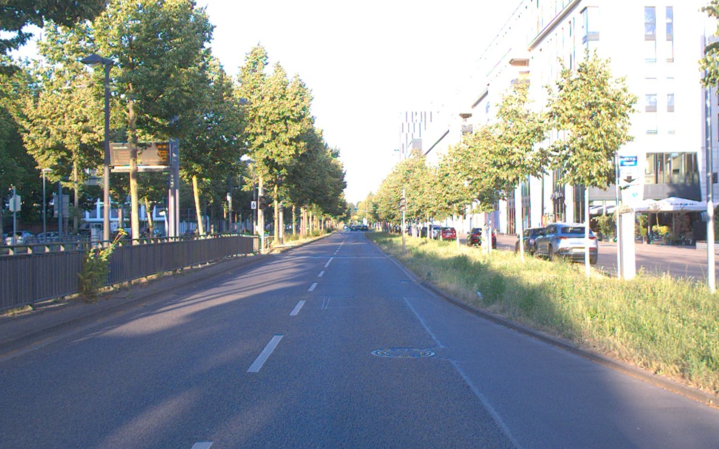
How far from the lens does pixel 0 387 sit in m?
8.10

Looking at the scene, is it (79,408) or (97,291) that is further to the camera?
(97,291)

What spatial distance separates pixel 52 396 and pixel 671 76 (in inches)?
2732

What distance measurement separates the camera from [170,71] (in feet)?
67.8

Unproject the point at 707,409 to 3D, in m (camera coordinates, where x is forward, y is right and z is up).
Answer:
(7.19, 2.95, -1.49)

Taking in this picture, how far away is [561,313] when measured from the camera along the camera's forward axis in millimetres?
12771

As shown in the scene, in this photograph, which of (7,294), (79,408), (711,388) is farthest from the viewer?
(7,294)

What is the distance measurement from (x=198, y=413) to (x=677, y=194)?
2731 inches

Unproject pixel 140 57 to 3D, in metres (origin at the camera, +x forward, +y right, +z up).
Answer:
(21.49, -5.50, 4.02)

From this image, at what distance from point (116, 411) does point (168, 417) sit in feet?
1.96

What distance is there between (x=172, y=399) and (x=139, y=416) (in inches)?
25.5

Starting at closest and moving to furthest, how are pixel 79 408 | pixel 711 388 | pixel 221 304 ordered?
pixel 79 408, pixel 711 388, pixel 221 304

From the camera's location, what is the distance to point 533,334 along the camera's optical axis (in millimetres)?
12287

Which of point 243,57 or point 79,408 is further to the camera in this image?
point 243,57

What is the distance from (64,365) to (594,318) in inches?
287

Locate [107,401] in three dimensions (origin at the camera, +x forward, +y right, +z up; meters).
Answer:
(7.46, -2.20, -1.47)

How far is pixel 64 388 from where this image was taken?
809cm

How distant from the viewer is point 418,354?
405 inches

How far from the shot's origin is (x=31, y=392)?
7729 mm

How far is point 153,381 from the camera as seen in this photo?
329 inches

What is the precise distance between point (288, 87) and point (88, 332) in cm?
3799

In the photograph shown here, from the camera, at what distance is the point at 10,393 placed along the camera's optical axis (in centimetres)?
776
